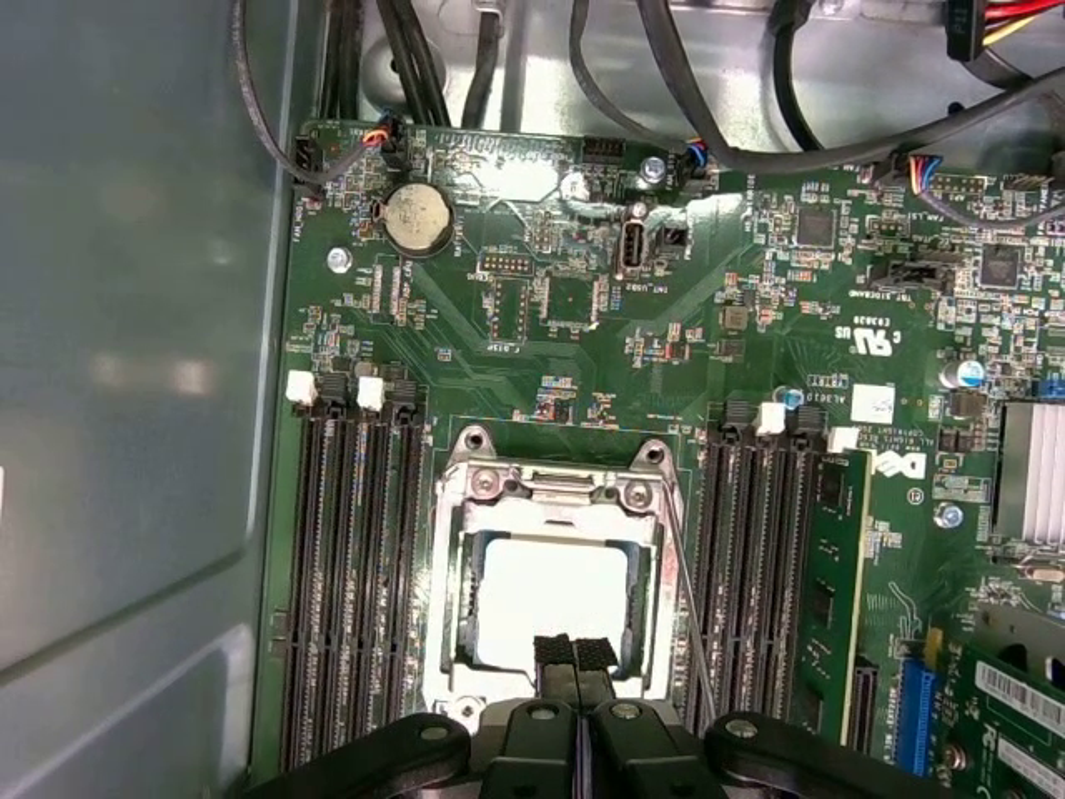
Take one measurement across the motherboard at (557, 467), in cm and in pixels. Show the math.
Actual size ≈ 22.5 cm
Edge pixels: (274, 450), (998, 495)
Size in pixels = √((998 - 274)² + (495 - 450)²) = 725 px
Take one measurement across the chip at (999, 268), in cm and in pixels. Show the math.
Actual size ≈ 1.3 cm
Edge pixels: (998, 286), (1002, 245)
Size in pixels = √((1002 - 998)² + (286 - 245)²) = 41 px
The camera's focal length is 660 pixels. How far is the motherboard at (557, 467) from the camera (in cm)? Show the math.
Distance from the camera = focal length × actual size / size in pixels = 660 × 22.5 / 725 = 20.5 cm
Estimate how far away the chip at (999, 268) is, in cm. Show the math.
Distance from the camera = focal length × actual size / size in pixels = 660 × 1.3 / 41 = 20.9 cm
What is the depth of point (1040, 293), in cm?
20.2
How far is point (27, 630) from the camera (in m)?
0.112
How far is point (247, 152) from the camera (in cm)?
17.7
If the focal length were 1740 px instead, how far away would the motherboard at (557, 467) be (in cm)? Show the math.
Distance from the camera = focal length × actual size / size in pixels = 1740 × 22.5 / 725 = 54.0 cm
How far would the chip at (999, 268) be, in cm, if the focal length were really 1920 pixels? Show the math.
Distance from the camera = focal length × actual size / size in pixels = 1920 × 1.3 / 41 = 60.9 cm
